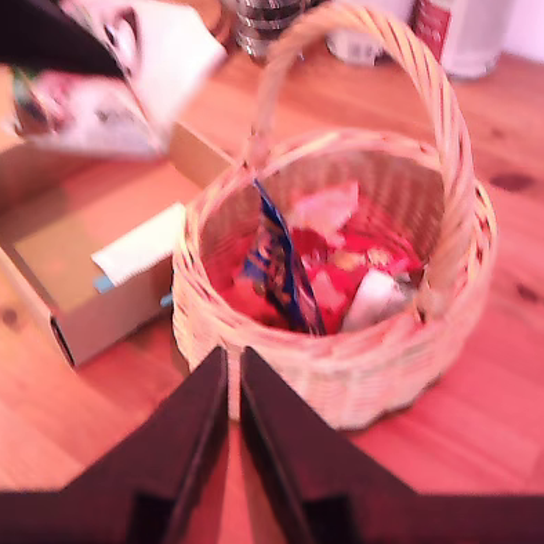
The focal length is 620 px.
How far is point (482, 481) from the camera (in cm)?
39.9
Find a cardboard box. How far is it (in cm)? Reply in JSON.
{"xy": [40, 207], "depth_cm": 59.3}
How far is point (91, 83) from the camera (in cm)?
30.8
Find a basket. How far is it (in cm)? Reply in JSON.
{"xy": [366, 373], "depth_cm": 33.3}
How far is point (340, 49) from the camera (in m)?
0.737
